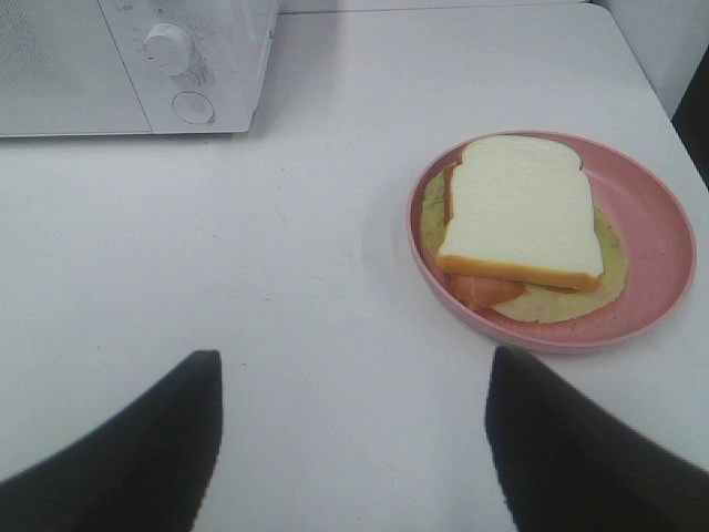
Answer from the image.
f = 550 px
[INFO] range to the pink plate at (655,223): 17.1 in.
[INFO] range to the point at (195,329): 16.0 in.
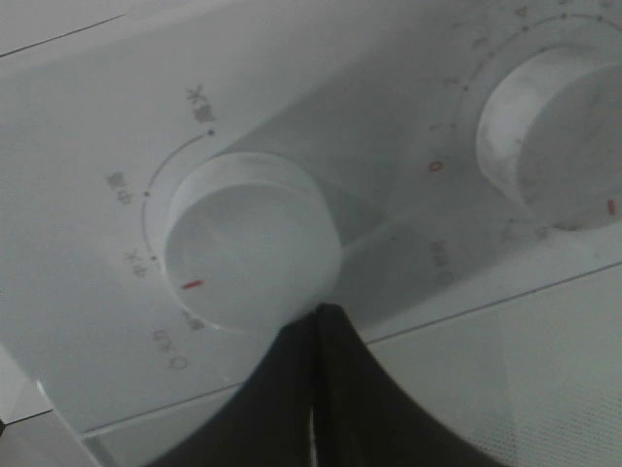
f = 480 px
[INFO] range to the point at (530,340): 5.6 in.
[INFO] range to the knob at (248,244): 3.9 in.
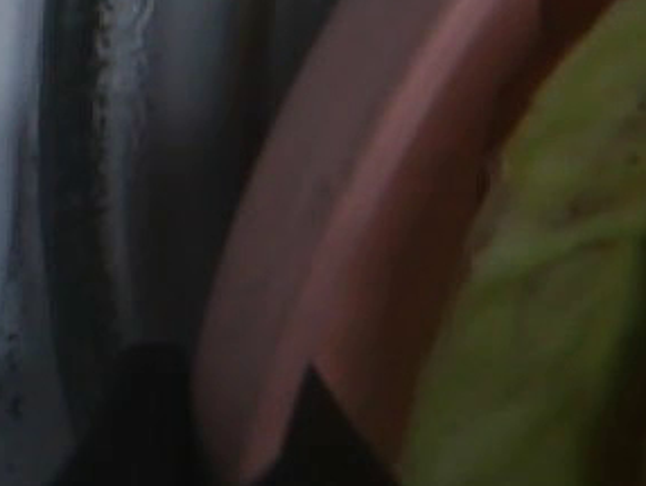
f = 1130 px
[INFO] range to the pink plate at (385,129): 3.4 in.
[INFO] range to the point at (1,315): 5.1 in.
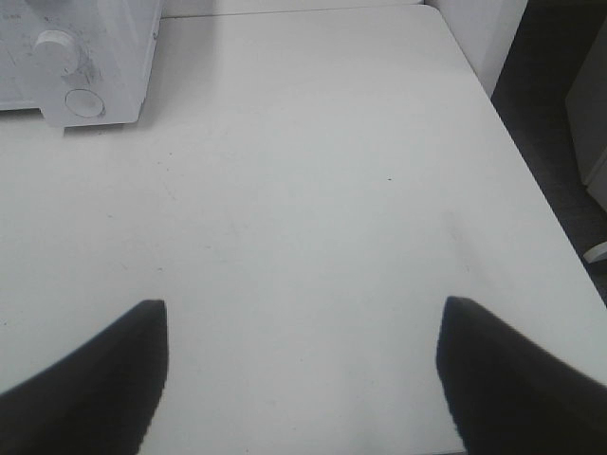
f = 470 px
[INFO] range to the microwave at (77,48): 16.8 in.
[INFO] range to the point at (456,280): 15.8 in.
